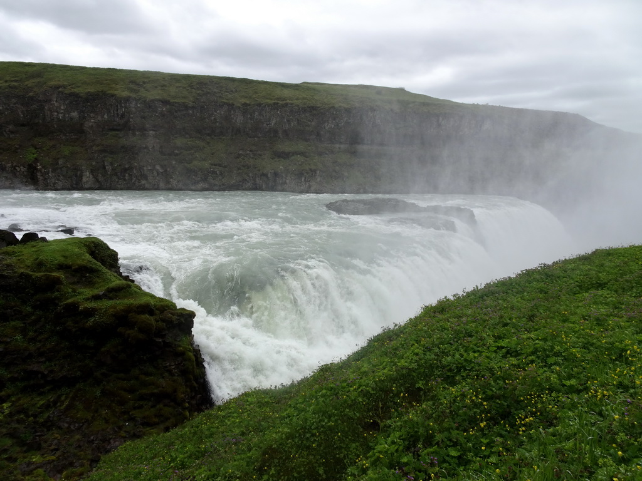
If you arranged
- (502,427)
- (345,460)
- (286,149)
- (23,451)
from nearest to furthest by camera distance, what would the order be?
(502,427) < (345,460) < (23,451) < (286,149)

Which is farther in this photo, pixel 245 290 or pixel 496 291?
pixel 245 290

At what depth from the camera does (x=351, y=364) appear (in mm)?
10164

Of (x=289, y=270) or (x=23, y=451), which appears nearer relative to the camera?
(x=23, y=451)

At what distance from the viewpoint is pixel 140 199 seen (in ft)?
142

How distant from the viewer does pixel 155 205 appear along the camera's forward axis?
127ft

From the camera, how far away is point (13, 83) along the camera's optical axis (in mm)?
54438

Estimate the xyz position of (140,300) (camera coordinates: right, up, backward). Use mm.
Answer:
(-6266, -2081, -12781)

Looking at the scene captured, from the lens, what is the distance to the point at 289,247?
25.3m

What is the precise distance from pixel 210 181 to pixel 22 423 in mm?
52447

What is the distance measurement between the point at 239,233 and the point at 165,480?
21.7 metres

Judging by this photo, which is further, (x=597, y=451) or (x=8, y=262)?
(x=8, y=262)

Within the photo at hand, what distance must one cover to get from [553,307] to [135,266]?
18.2 meters

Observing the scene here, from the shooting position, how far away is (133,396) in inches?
440

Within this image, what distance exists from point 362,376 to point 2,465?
847 cm

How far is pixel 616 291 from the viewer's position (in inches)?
365

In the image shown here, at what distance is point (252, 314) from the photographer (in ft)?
58.1

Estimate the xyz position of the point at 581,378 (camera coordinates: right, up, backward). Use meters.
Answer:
(3.96, -2.10, -5.59)

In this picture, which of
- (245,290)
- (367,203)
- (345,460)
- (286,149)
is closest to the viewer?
(345,460)

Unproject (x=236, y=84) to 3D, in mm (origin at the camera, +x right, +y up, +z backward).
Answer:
(-16751, 30845, -72500)

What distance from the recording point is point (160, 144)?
59.2 meters

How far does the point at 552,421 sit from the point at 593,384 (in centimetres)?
90

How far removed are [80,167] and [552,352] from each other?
6064 cm
